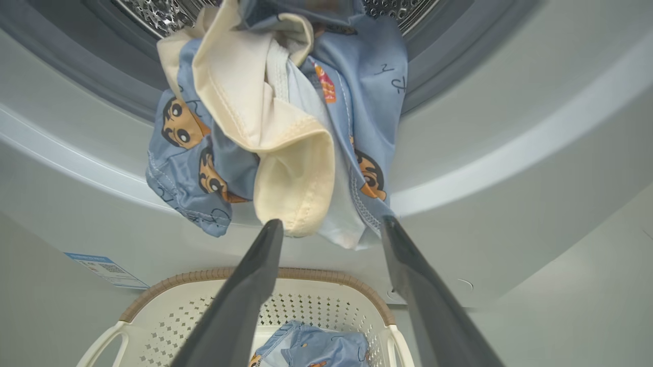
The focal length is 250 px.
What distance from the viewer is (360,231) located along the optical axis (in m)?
0.170

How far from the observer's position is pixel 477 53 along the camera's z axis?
0.131 metres

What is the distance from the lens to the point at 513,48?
0.128m

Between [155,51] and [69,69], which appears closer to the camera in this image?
[69,69]

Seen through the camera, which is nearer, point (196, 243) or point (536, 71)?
point (536, 71)

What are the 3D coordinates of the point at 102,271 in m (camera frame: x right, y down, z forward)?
(-0.319, 0.108, 0.341)

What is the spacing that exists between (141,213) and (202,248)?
0.070 metres

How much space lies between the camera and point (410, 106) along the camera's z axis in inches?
6.12

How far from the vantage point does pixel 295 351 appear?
1.060ft

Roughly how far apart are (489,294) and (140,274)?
0.486 metres

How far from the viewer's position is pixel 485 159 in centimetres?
18.2

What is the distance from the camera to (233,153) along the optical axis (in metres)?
0.142

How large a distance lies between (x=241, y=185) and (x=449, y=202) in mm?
158

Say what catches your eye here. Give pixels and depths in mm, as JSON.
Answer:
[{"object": "blue label", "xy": [107, 267], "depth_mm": 328}]

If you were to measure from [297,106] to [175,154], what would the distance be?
9.0 centimetres

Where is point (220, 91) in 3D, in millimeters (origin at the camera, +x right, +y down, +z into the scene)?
(-53, -52, 122)

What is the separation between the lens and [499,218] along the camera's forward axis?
8.36 inches

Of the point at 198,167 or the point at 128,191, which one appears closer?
the point at 198,167
